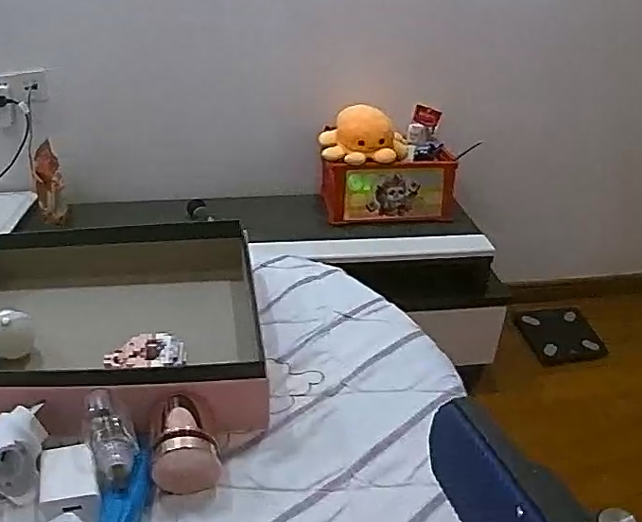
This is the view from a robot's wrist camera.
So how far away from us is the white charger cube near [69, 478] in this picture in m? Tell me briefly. Around 0.32 meters.
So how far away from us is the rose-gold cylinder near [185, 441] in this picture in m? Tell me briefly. Around 0.34 meters.
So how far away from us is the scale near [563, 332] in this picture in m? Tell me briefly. Around 1.71 meters.
